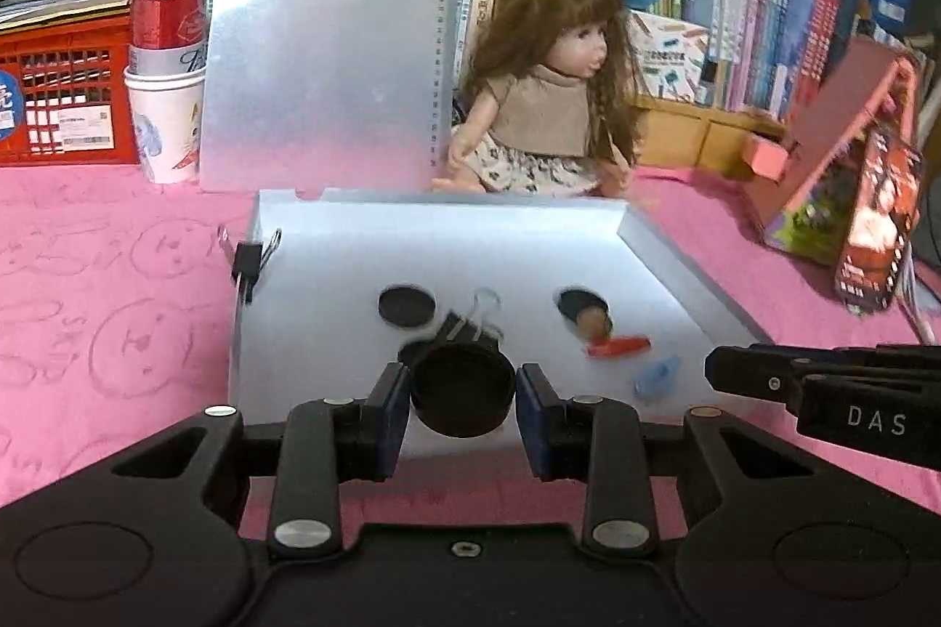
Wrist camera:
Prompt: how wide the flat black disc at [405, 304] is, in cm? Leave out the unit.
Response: 3.3

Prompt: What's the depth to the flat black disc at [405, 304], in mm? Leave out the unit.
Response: 313

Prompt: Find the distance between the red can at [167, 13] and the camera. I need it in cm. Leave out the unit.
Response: 34.0

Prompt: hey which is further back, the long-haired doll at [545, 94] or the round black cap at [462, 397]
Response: long-haired doll

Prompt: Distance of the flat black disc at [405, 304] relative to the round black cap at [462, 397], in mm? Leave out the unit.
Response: 154

